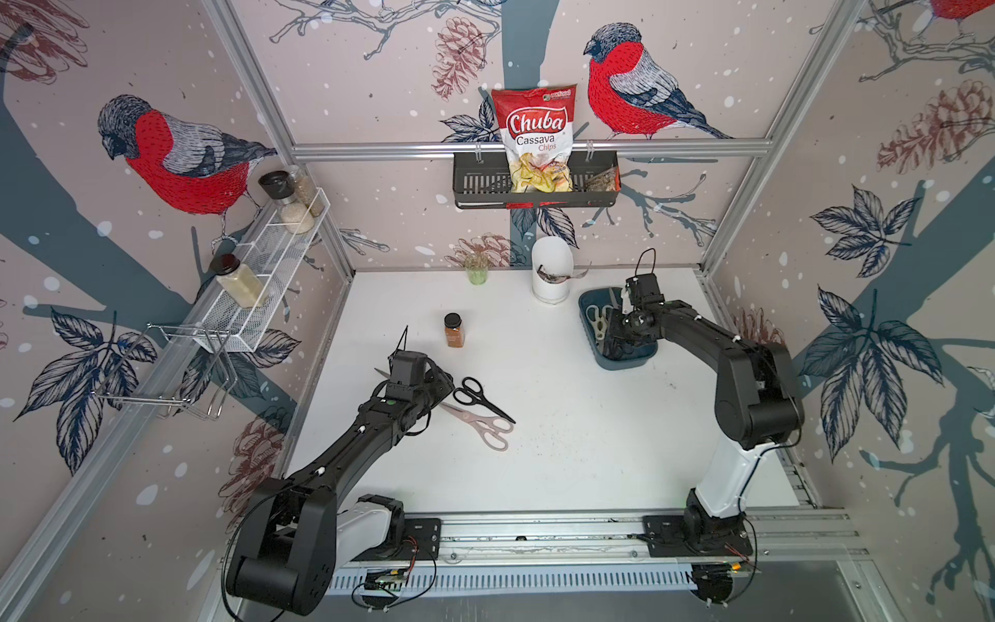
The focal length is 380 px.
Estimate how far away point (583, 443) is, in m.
0.875
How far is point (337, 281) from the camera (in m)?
1.244
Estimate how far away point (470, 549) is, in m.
0.737
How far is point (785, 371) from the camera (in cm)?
51.9
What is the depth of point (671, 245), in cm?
123.2
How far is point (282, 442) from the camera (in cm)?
92.5
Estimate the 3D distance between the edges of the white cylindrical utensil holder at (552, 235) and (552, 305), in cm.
20.6
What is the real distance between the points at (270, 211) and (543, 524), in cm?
91.2
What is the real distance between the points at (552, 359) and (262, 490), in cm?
70.8
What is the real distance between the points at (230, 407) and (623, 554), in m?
0.850
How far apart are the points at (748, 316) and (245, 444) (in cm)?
130.2
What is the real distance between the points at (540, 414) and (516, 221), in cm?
57.9
